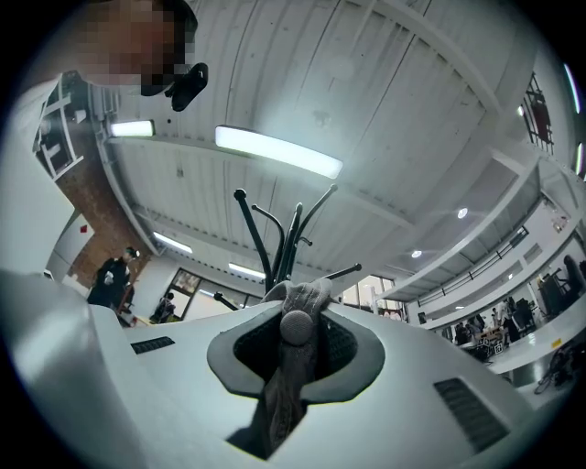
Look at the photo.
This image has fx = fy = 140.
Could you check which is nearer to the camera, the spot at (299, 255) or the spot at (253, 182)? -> spot at (253, 182)
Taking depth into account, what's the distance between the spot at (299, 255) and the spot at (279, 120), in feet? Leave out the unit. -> 6.9
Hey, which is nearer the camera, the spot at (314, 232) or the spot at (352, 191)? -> spot at (352, 191)
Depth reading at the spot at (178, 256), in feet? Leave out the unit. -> 11.5
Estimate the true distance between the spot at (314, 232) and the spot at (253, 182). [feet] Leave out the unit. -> 3.7
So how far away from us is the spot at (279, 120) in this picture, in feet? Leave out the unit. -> 3.6
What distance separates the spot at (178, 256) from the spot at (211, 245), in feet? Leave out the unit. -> 7.3
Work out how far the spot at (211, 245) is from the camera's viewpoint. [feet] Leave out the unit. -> 8.5
